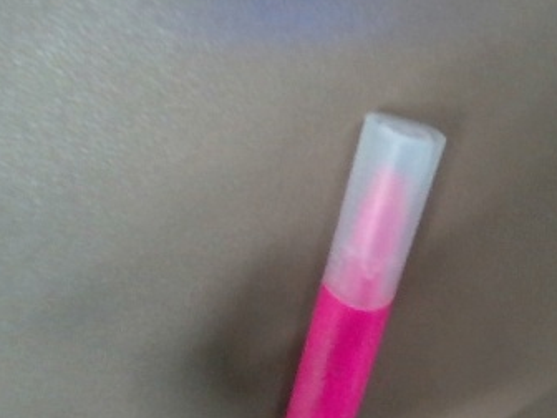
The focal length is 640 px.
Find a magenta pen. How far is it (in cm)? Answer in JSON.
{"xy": [397, 155], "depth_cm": 12.5}
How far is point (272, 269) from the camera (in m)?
0.140
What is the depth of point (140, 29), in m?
0.118
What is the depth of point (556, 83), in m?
0.124
